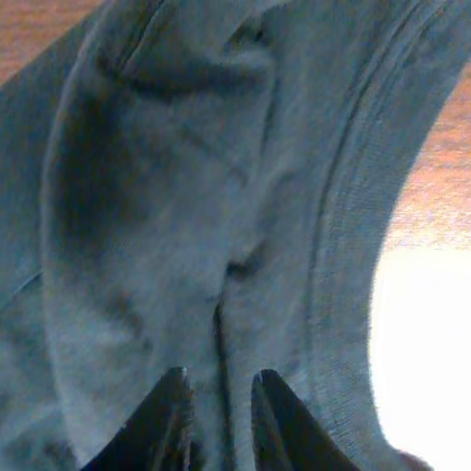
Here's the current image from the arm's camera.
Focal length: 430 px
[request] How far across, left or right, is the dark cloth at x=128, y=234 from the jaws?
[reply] Should be 0.033 metres left.
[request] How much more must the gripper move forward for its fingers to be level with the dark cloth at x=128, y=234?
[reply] Roughly 0.068 metres ahead of the tips.
